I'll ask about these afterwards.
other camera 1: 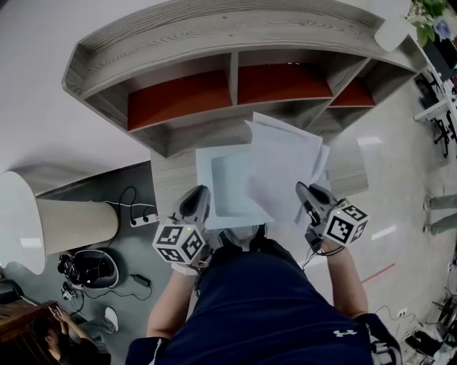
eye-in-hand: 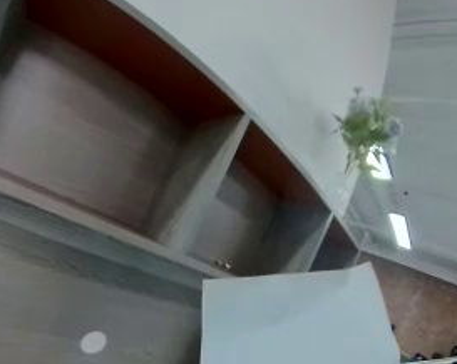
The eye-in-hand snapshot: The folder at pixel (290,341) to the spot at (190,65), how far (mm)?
The folder at pixel (290,341) and the spot at (190,65) are 326mm apart.

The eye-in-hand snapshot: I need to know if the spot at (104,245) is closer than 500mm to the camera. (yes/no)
yes

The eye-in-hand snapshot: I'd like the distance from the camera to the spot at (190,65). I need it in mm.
The spot at (190,65) is at a depth of 294mm.

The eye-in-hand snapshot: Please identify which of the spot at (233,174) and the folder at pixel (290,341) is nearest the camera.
Between the spot at (233,174) and the folder at pixel (290,341), the one that comes first in depth is the folder at pixel (290,341).

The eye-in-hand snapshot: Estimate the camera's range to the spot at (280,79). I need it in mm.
From where the picture was taken, the spot at (280,79) is about 590mm away.

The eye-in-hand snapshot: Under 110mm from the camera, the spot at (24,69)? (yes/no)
no

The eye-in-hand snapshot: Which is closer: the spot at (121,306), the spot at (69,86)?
Looking at the spot at (121,306) and the spot at (69,86), the camera sits closer to the spot at (69,86).

